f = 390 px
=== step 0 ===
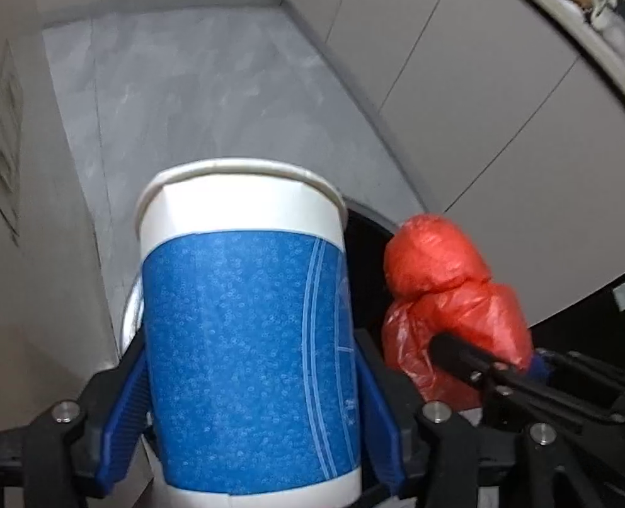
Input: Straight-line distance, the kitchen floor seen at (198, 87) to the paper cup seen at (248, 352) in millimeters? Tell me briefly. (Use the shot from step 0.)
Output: Around 1378 mm, point to point.
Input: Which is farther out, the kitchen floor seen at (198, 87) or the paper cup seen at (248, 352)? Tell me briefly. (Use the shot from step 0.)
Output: Looks like the kitchen floor.
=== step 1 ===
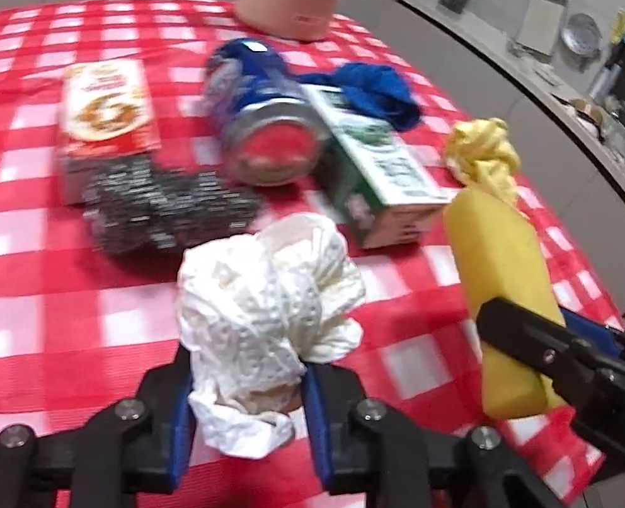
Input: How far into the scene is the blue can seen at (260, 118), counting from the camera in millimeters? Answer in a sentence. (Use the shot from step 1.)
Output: Its depth is about 188 mm.
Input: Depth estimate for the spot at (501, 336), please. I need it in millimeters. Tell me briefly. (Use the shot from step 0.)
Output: About 171 mm.
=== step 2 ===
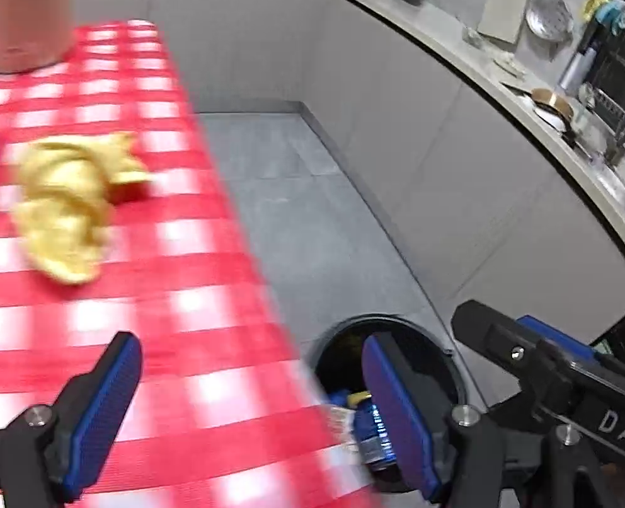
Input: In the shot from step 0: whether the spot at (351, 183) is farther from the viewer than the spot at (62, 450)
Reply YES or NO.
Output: YES
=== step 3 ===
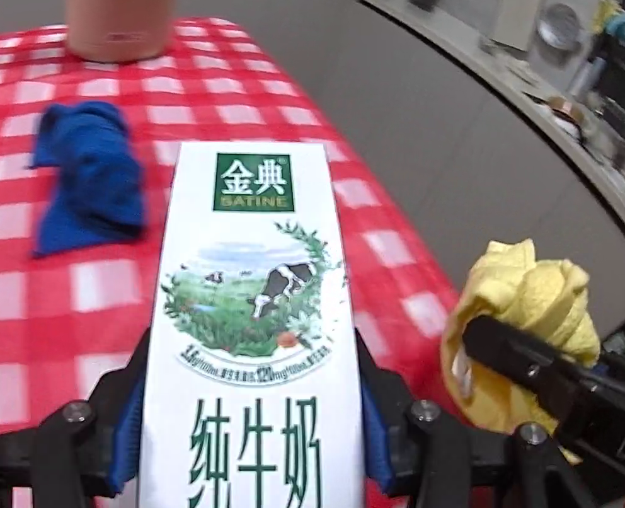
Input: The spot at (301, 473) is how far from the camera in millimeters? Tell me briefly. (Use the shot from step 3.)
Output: Estimated at 79 mm.
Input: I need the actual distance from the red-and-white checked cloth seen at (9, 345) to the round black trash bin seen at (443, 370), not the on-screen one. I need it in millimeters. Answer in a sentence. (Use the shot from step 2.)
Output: That's roughly 516 mm.
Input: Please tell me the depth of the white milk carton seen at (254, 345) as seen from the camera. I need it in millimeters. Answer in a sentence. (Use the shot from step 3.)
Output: Its depth is about 93 mm.
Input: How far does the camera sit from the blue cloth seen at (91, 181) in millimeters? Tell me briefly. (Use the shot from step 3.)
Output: Close to 184 mm.
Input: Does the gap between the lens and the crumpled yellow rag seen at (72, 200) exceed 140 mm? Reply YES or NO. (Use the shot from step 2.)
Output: YES
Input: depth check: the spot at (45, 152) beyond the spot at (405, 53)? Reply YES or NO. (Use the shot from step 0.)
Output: NO
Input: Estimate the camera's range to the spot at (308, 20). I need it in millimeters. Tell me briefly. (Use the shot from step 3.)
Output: Maybe 1630 mm.
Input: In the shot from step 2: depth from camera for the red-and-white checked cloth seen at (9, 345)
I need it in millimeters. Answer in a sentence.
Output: The camera is 161 mm from the red-and-white checked cloth seen at (9, 345).
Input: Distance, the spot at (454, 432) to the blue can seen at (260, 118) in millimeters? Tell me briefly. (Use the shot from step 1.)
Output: ~189 mm
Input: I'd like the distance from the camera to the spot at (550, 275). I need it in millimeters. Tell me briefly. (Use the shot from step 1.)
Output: Somewhere near 291 mm.
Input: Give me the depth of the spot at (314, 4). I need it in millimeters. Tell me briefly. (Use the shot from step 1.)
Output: About 393 mm.
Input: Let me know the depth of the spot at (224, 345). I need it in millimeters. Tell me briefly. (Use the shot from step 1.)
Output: Looks like 79 mm.
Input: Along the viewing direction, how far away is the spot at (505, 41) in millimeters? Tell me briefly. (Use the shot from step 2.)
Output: About 1420 mm.
